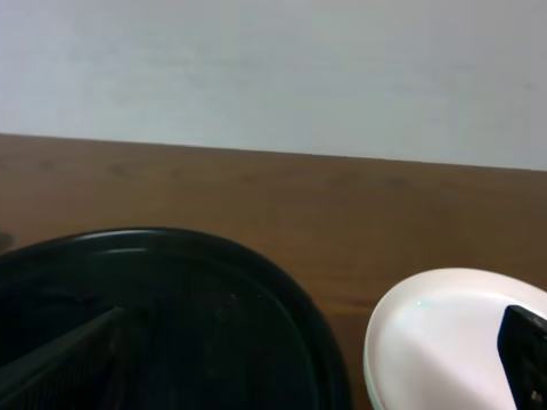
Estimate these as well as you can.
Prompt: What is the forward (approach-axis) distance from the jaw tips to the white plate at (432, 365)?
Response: 13.3cm

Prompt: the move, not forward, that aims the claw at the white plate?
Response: 9.3cm right, then 15.7cm down

